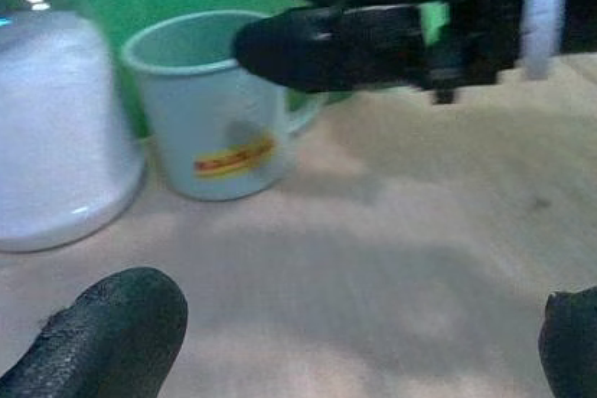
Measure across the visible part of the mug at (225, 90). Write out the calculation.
Real size ≈ 10.5 cm
Opposite edges: (197, 13), (261, 189)
Apparent size = √((261 − 197)² + (189 − 13)²) = 187 px
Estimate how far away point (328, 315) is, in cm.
25.9
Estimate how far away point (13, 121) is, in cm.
26.8
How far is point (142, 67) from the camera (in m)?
0.286
